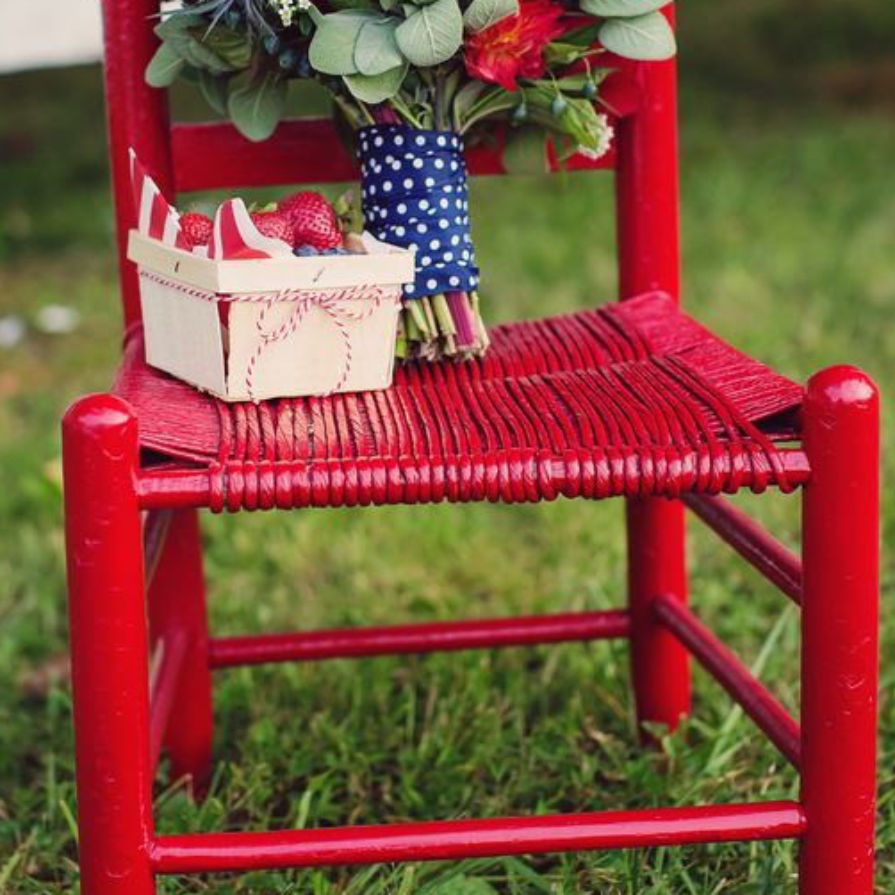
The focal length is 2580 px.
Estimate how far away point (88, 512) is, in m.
1.169
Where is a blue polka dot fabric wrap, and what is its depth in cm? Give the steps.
Location: (419, 204)
Edge pixels: (389, 127), (455, 291)
Size in the image = √((455 - 389)² + (291 - 127)²) = 177 px
True size ≈ 9.0 cm
Depth = focal length · true size / size in the image = 2580 · 9.0 / 177 = 131.2 cm
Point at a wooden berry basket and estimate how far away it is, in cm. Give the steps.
Location: (270, 318)
Edge pixels: (141, 311), (394, 325)
Size in the image = √((394 - 141)² + (325 - 311)²) = 253 px
True size ≈ 12.3 cm
Depth = focal length · true size / size in the image = 2580 · 12.3 / 253 = 125.4 cm
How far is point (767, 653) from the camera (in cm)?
158.2
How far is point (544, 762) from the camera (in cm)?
149.7
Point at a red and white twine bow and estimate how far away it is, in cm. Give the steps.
Location: (302, 309)
Edge pixels: (257, 332), (380, 302)
Size in the image = √((380 - 257)² + (332 - 302)²) = 127 px
True size ≈ 6.1 cm
Depth = focal length · true size / size in the image = 2580 · 6.1 / 127 = 123.9 cm
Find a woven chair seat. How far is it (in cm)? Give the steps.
Location: (496, 421)
Edge pixels: (143, 443), (796, 400)
Size in the image = √((796 - 143)² + (443 - 400)²) = 654 px
True size ≈ 30.7 cm
Depth = focal length · true size / size in the image = 2580 · 30.7 / 654 = 121.1 cm
